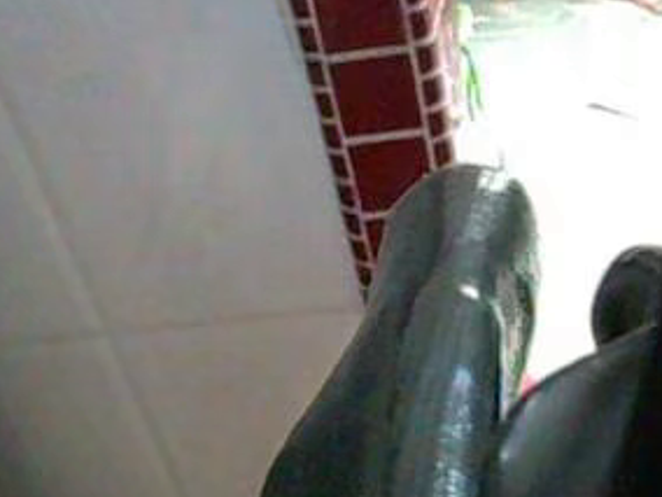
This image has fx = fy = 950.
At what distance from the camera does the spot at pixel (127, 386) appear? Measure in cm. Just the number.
67

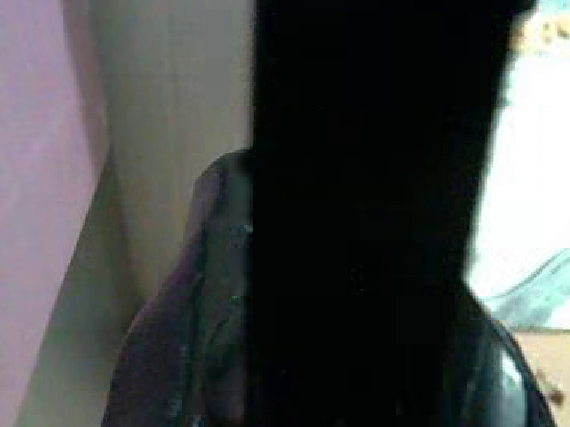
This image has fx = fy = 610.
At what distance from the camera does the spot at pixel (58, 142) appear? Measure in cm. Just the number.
54

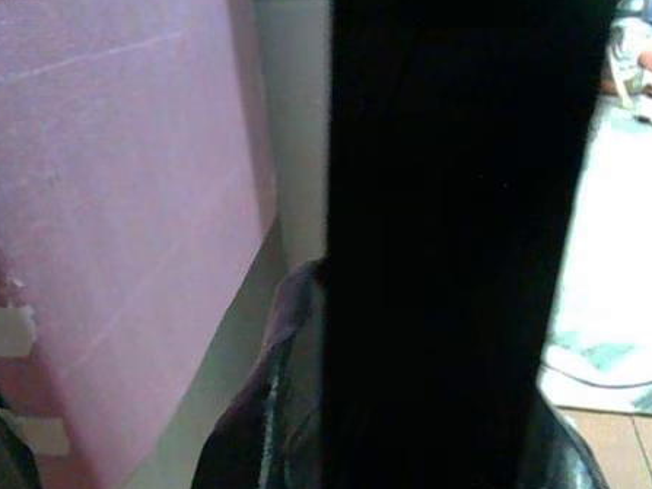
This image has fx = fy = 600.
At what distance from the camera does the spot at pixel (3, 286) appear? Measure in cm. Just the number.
32

